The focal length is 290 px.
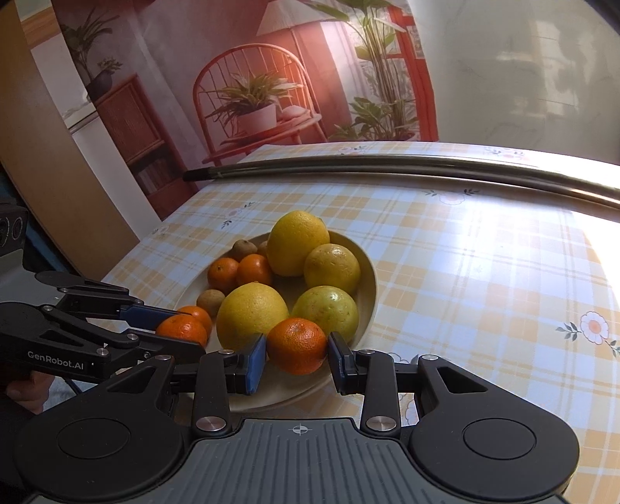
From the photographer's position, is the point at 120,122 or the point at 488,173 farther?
the point at 120,122

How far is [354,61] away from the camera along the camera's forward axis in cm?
82.8

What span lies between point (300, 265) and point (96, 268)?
1.177 meters

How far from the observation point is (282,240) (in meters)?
0.254

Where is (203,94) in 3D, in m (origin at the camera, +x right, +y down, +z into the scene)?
(-0.326, -0.606, 0.823)

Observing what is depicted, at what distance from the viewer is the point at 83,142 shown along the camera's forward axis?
0.889 meters

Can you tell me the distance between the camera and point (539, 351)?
0.473 ft

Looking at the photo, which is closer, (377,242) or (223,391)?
(223,391)

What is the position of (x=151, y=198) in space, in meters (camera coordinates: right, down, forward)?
(-0.578, -0.284, 1.012)

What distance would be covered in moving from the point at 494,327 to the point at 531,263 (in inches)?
3.26

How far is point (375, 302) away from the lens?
0.657 feet

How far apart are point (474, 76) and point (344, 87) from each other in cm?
63.8

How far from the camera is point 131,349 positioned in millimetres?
141

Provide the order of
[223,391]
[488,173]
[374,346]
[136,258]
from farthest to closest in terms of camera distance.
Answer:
[136,258]
[488,173]
[374,346]
[223,391]

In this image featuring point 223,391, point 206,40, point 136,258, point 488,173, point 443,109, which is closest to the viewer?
point 223,391

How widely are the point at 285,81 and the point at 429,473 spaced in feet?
3.504

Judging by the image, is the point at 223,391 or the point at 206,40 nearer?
the point at 223,391

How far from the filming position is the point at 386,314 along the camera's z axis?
0.727 ft

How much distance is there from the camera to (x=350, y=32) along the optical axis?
0.754m

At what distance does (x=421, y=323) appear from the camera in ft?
0.667

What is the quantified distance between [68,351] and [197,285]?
19.1 centimetres

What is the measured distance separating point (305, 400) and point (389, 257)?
0.153 m

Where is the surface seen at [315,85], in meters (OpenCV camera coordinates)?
(0.061, -0.656, 0.876)
